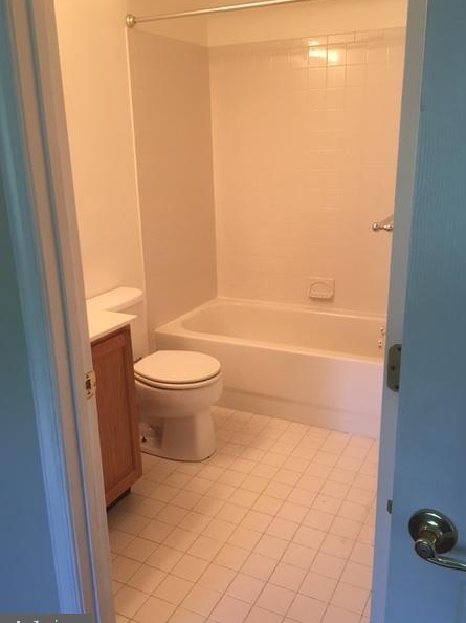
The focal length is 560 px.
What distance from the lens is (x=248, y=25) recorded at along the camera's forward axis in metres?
3.27

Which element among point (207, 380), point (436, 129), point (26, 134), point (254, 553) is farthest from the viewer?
point (207, 380)

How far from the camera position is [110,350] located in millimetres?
2075

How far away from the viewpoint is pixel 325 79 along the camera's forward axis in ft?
10.4

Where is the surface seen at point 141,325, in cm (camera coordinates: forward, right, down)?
(283, -46, 7)

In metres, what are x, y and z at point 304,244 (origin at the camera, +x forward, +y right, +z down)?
(3.49, 0.45, -0.42)

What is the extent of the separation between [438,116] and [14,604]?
1479mm

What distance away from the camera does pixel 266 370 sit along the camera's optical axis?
3004 mm

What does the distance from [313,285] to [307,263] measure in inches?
5.7

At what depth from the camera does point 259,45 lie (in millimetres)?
3289

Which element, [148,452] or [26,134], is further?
[148,452]

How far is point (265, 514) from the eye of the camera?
7.47ft

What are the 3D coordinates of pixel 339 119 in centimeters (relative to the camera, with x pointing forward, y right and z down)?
(321, 62, -111)

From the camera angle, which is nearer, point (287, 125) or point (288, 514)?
point (288, 514)

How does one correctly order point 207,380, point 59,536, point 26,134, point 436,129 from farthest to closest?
point 207,380
point 59,536
point 26,134
point 436,129

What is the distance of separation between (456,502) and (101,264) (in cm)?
220

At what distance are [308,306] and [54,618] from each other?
2.54 meters

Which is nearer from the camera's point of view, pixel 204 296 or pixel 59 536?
pixel 59 536

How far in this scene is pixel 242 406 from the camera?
316 cm

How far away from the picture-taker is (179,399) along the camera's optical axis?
2495 mm

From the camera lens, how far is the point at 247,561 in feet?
6.63

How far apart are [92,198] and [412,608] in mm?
2217

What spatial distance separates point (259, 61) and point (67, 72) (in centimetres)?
136
